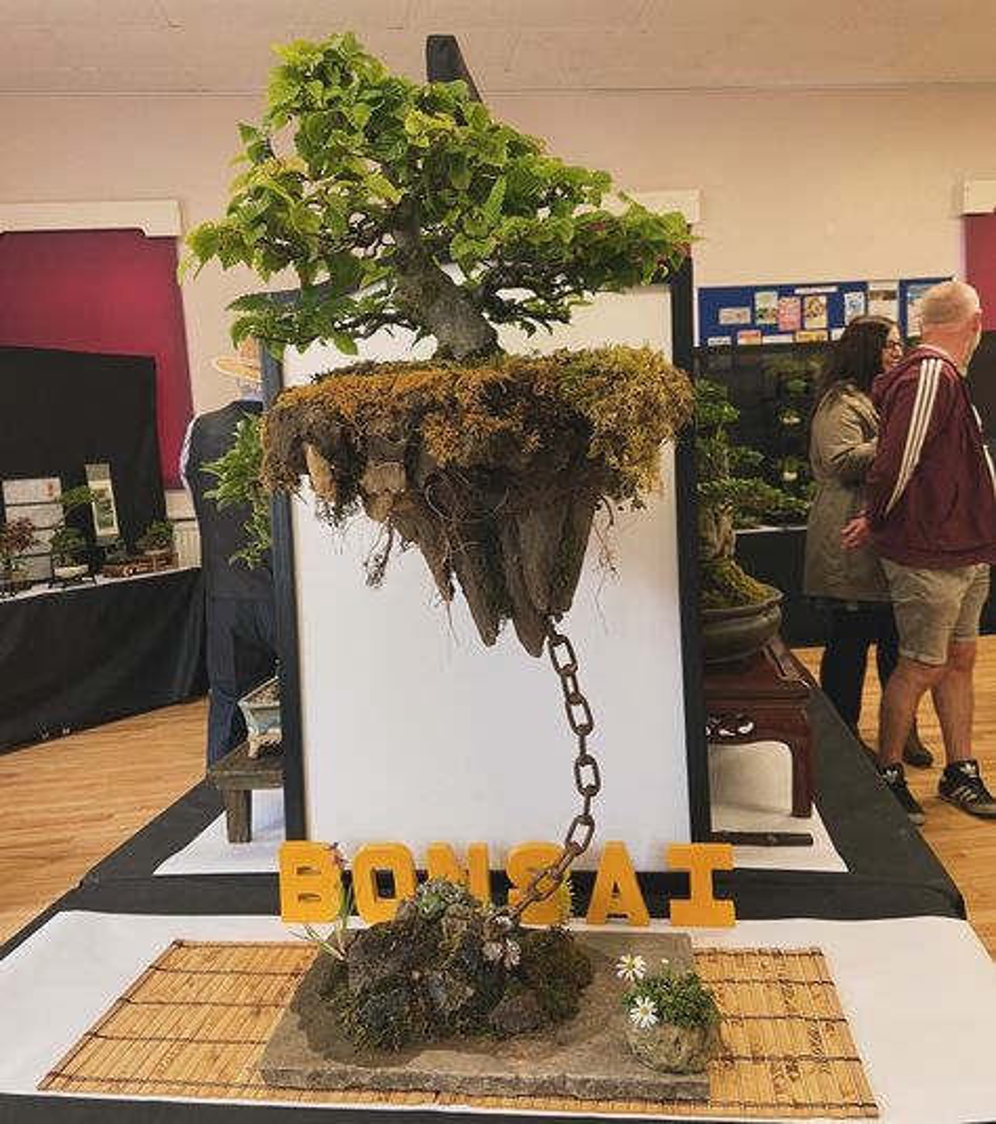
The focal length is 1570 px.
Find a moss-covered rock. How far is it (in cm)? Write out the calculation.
Position in the image: (452, 973)
Opposite edges: (326, 982), (589, 967)
Size in the image = √((589 - 326)² + (982 - 967)²) = 263 px
Real size ≈ 19.9 cm
Depth = focal length × real size / size in the image = 1570 × 19.9 / 263 = 118.8 cm
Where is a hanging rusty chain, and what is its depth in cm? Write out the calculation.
Position in the image: (581, 776)
Opposite edges: (553, 893), (557, 618)
Size in the image = √((557 - 553)² + (893 - 618)²) = 275 px
Real size ≈ 23.6 cm
Depth = focal length × real size / size in the image = 1570 × 23.6 / 275 = 134.7 cm
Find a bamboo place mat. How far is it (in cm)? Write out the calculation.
Position in the image: (259, 980)
Opposite edges: (83, 1036), (852, 1049)
Size in the image = √((852 - 83)² + (1049 - 1036)²) = 769 px
Real size ≈ 58.3 cm
Depth = focal length × real size / size in the image = 1570 × 58.3 / 769 = 119.0 cm
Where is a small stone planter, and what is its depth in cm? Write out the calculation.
Position in the image: (673, 1045)
Opposite edges: (627, 1041), (717, 1051)
Size in the image = √((717 - 627)² + (1051 - 1041)²) = 91 px
Real size ≈ 6.5 cm
Depth = focal length × real size / size in the image = 1570 × 6.5 / 91 = 112.1 cm
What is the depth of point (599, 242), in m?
1.164
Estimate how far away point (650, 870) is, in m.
1.425
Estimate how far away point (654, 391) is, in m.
1.105
